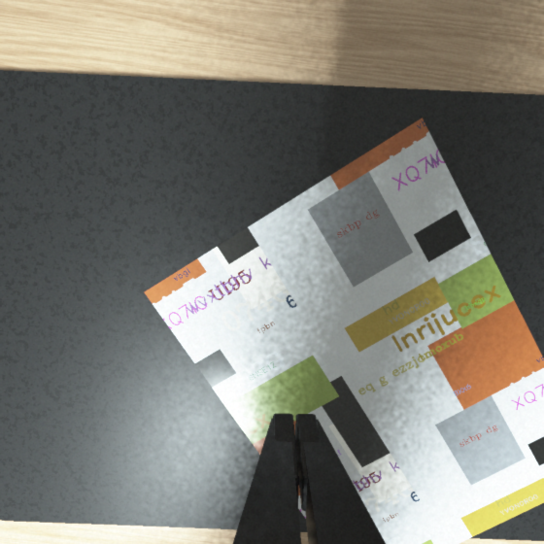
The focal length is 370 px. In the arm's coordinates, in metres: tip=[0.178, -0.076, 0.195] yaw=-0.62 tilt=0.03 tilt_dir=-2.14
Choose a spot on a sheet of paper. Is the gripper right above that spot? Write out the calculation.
Sheet of paper: at (378, 342)
Where the gripper would land: (285, 328)
Error right in the picture ≈ 0.064 m
Error up in the picture ≈ -0.009 m
Picture right, in the arm's axes = (cos(yaw), sin(yaw)) = (cos(-0.62), sin(-0.62)) = (0.814, -0.581)
Picture up, in the arm's axes = (-sin(yaw), cos(yaw)) = (0.581, 0.814)
Move = error right × picture right + error up × picture up = 0.064 × (0.814, -0.581) + (-0.009) × (0.581, 0.814) = (0.047, -0.045) m
New position = tip + move = (0.178, -0.076) + (0.047, -0.045) = (0.225, -0.121) m
Length of the move = √(0.047² + (-0.045)²) = 0.065 m
Lined up (within 0.02 m)? 0.065 ≥ 0.02, so no
